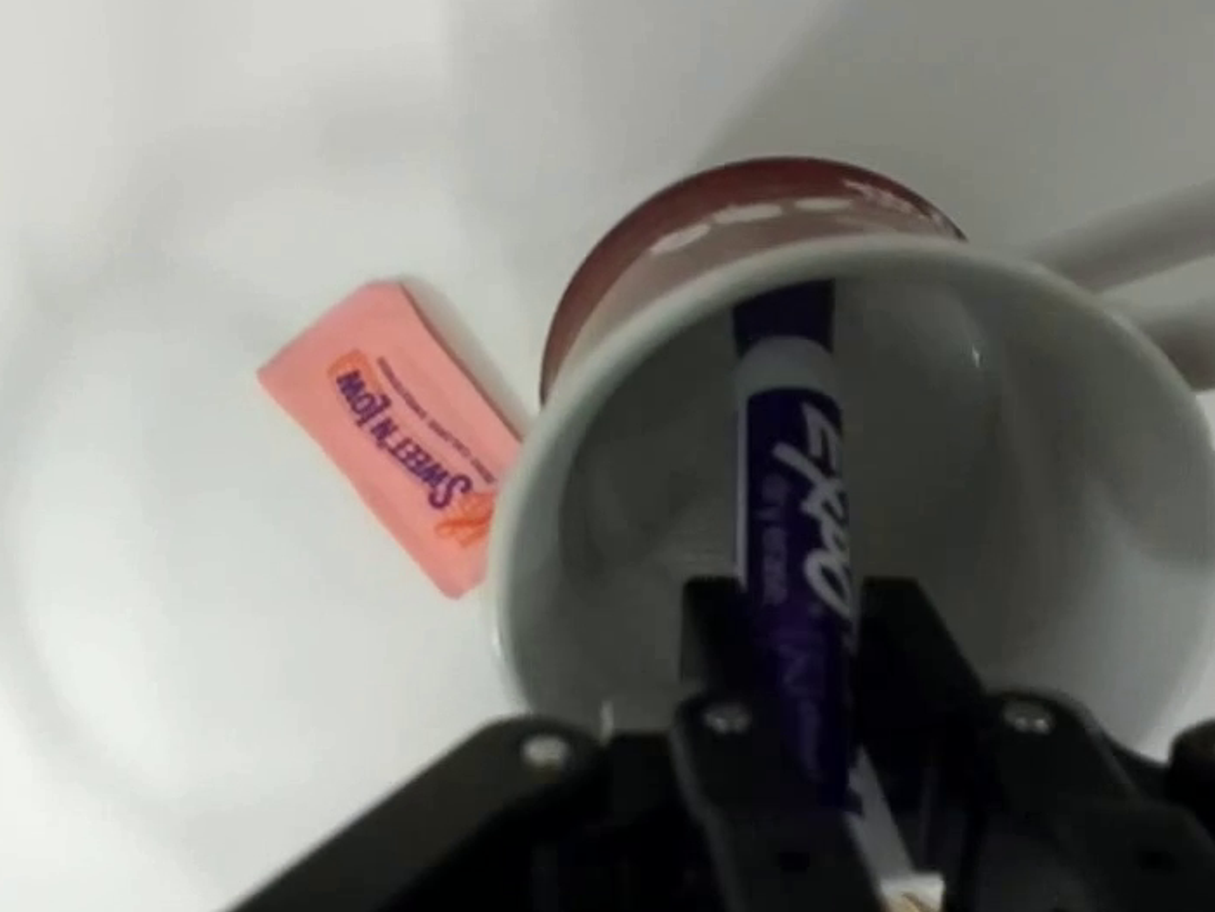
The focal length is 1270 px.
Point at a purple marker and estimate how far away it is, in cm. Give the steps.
Pixel: (792, 508)
Opposite edges: (737, 552), (847, 543)
Apparent size = √((847 - 737)² + (552 - 543)²) = 110 px
Actual size ≈ 1.5 cm
Distance = focal length · actual size / apparent size = 1270 · 1.5 / 110 = 17.3 cm
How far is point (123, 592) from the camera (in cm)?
27.5
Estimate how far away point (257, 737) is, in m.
0.287
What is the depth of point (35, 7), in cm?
22.9
